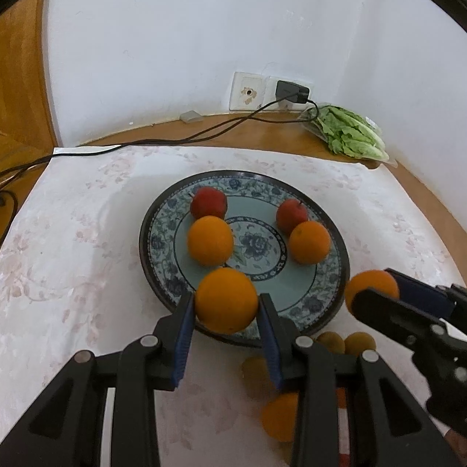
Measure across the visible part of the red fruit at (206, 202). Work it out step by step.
Actual size ≈ 2.9 cm
Edge pixels: (191, 203), (227, 202)
Size in the image = √((227 - 191)² + (203 - 202)²) = 36 px
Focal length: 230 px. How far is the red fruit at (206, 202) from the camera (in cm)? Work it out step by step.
Distance = focal length × actual size / size in the image = 230 × 2.9 / 36 = 18.5 cm
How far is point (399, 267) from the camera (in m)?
0.20
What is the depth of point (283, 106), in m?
0.47
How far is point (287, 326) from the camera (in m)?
0.09
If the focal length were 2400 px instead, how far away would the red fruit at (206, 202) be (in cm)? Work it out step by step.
Distance = focal length × actual size / size in the image = 2400 × 2.9 / 36 = 193.3 cm
